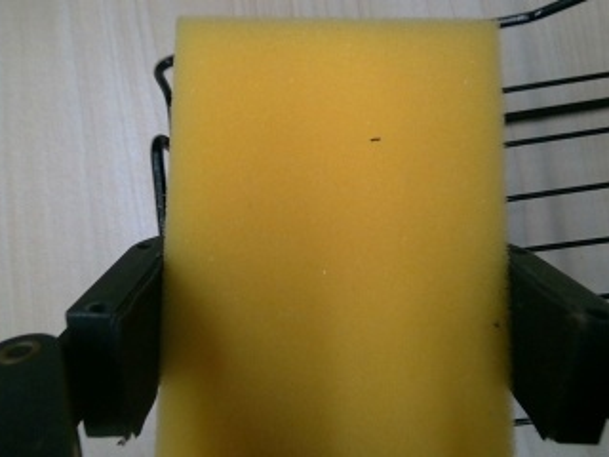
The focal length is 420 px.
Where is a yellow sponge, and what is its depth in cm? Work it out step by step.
Position in the image: (335, 326)
Edges: (166, 238), (503, 238)
Apparent size = 503 − 166 = 337 px
True size ≈ 6.7 cm
Distance = focal length × true size ÷ apparent size = 420 × 6.7 ÷ 337 = 8.4 cm
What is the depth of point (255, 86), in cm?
8.4
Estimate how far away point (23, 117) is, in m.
0.189
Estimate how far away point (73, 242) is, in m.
0.183
